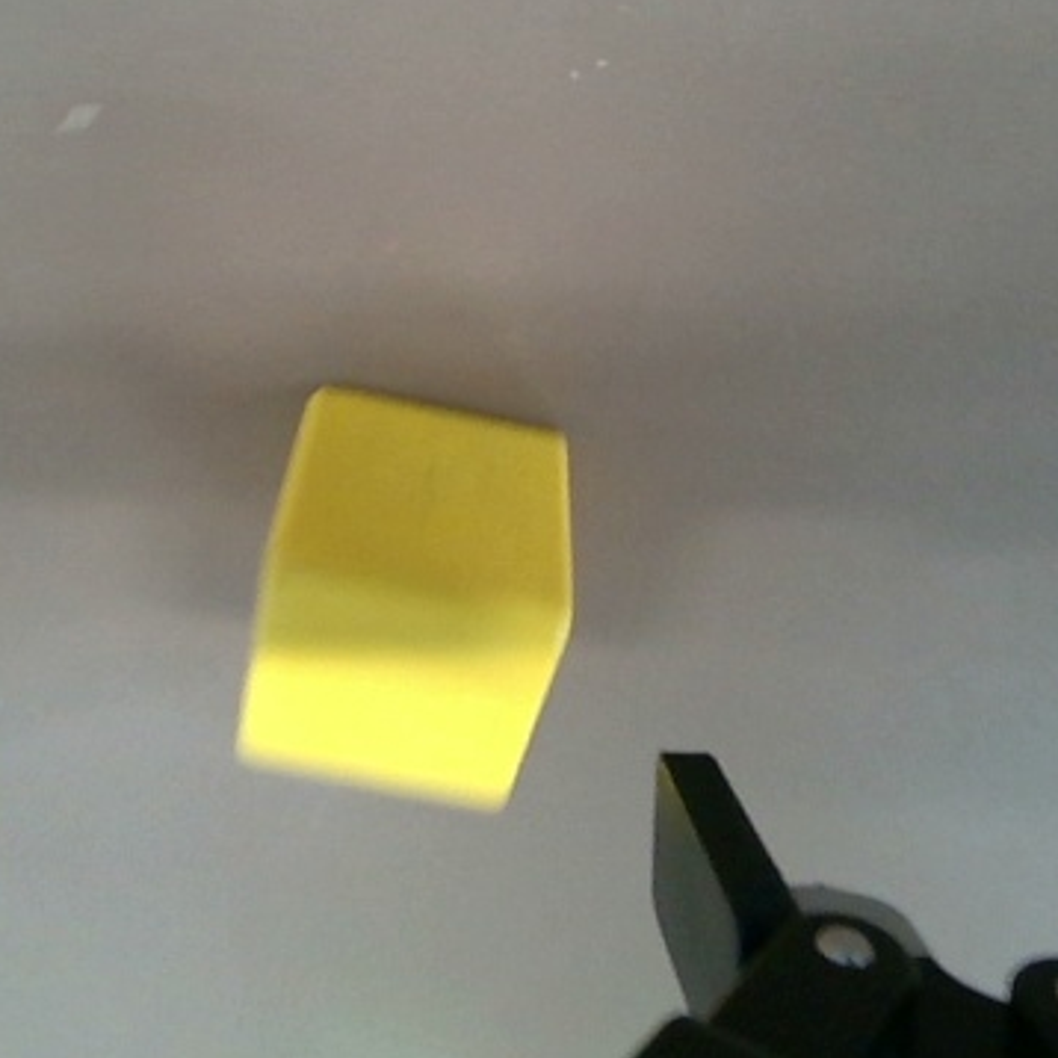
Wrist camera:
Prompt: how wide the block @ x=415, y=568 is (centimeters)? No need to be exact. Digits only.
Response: 5

